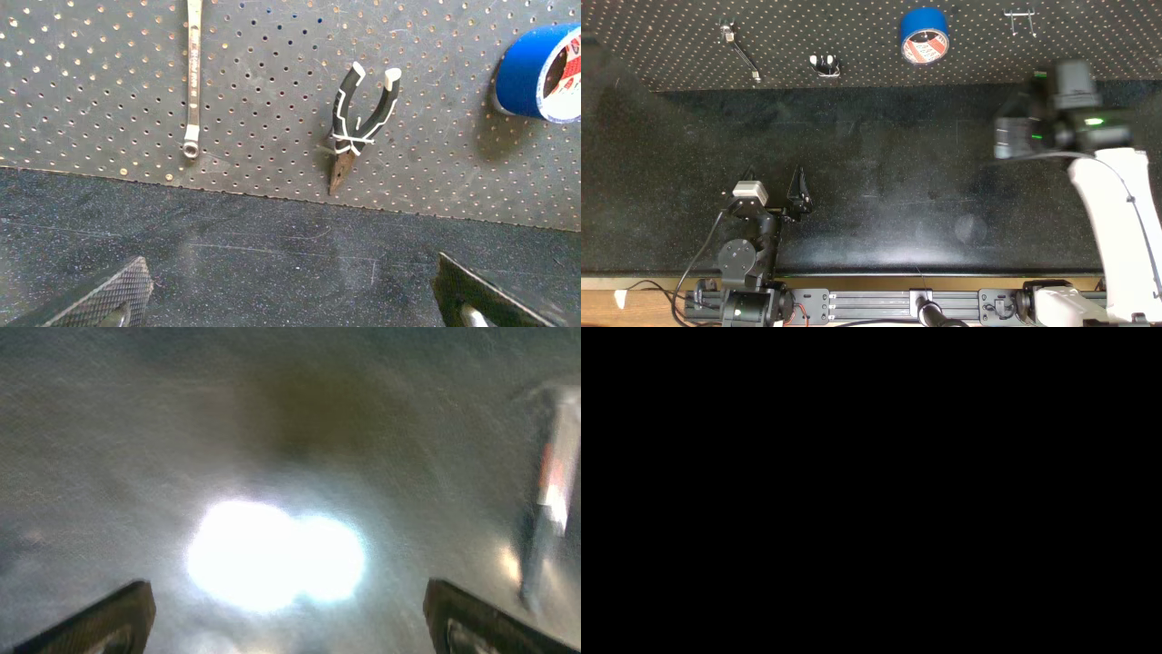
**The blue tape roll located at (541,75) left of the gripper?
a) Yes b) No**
b

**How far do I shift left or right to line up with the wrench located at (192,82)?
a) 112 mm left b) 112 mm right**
a

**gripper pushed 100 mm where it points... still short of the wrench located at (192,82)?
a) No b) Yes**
b

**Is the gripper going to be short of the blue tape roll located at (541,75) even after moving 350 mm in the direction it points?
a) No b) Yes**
a

